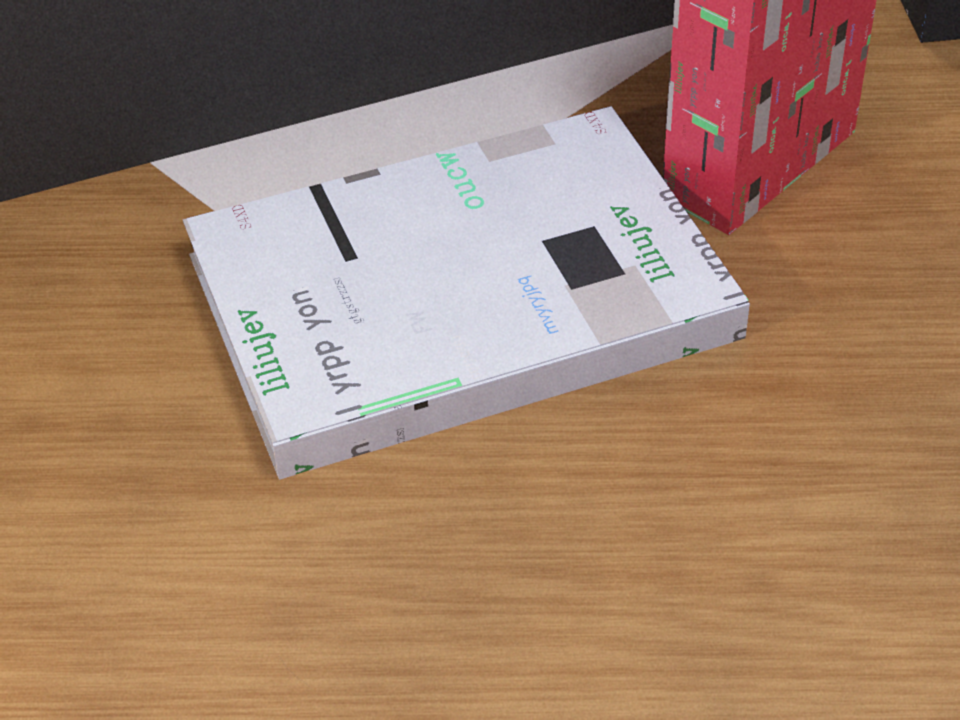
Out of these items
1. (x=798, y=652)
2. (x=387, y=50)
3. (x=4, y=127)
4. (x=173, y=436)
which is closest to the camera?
(x=798, y=652)

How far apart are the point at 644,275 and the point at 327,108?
0.186m

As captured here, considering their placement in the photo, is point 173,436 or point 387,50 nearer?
point 173,436

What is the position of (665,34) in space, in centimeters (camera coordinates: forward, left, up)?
(83.5, -8.8, 15.4)

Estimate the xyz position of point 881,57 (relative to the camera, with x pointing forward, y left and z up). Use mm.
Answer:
(819, -186, 140)

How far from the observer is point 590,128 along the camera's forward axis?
0.757 m

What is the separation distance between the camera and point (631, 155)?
29.27 inches

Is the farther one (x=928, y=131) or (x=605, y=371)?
(x=928, y=131)

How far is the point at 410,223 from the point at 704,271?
0.121 meters

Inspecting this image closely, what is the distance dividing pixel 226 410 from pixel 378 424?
6.5 centimetres

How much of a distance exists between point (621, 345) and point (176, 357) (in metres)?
0.175

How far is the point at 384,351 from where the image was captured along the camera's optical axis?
66.8 cm

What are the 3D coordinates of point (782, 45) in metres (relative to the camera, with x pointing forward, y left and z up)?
(0.687, -0.118, 0.122)

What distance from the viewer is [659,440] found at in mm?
660

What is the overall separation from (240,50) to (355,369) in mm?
175

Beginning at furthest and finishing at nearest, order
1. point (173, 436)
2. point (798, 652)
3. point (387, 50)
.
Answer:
point (387, 50)
point (173, 436)
point (798, 652)

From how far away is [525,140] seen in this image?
752mm

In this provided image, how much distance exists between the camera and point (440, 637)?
60.1 centimetres

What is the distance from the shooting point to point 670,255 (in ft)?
2.298

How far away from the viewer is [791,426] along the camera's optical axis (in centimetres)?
66.3

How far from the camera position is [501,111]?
79.8 cm

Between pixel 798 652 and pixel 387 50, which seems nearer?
pixel 798 652

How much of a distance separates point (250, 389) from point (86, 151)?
155mm
